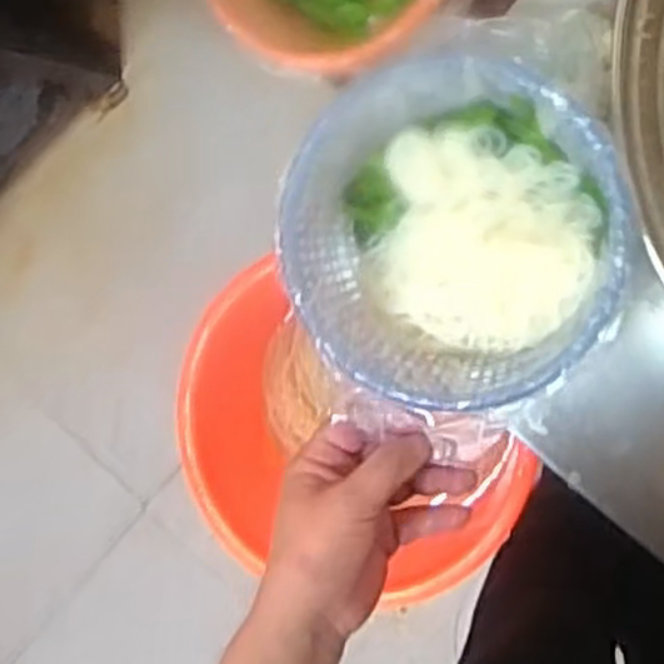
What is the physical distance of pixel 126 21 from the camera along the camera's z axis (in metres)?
1.503

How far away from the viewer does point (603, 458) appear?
0.569 metres

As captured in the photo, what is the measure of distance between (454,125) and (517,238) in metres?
0.073

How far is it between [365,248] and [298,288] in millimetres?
70

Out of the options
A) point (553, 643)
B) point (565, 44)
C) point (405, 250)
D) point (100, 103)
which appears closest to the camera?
point (565, 44)

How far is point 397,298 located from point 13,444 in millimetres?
1195

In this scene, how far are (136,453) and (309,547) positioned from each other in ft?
3.576

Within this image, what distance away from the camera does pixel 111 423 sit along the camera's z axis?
1562 millimetres

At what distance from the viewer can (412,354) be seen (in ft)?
1.841

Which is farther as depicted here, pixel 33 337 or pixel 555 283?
pixel 33 337

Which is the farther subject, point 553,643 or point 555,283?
point 553,643

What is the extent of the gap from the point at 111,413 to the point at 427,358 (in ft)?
3.506

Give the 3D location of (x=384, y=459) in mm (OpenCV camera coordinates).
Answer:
(29, 67, 536)

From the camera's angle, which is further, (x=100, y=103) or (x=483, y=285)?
(x=100, y=103)

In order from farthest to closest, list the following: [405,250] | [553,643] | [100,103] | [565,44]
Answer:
[100,103], [553,643], [405,250], [565,44]

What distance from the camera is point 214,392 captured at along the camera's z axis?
114.1 centimetres

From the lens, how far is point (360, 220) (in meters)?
0.585

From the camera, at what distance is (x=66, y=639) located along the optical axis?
168.3 centimetres

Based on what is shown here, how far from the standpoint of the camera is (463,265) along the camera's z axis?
545mm

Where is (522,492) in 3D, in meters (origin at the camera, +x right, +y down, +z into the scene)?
(0.198, 0.165, 1.031)

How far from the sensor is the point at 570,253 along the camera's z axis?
0.514 m

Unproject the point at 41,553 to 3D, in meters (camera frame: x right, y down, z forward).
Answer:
(-0.447, 0.340, 1.667)

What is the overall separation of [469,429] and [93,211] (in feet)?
3.710
